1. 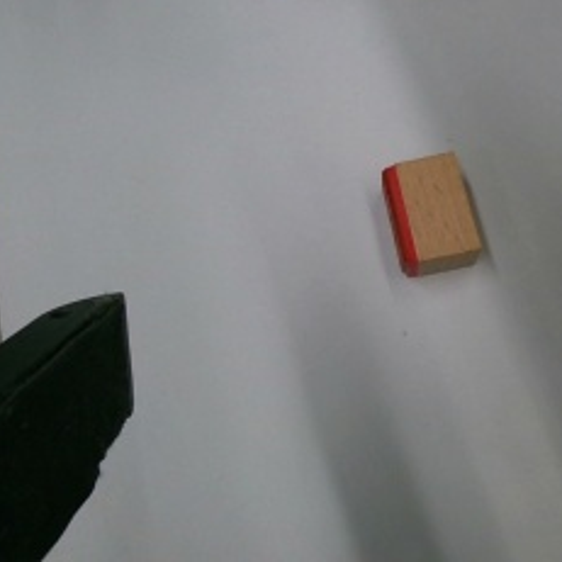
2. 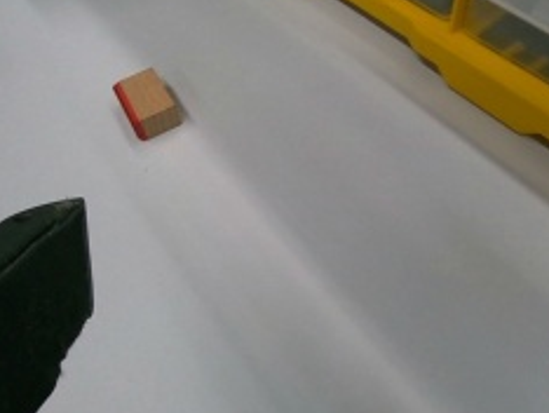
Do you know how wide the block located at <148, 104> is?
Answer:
Approximately 0.027 meters.
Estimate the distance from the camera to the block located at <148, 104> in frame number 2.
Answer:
Around 0.267 meters.
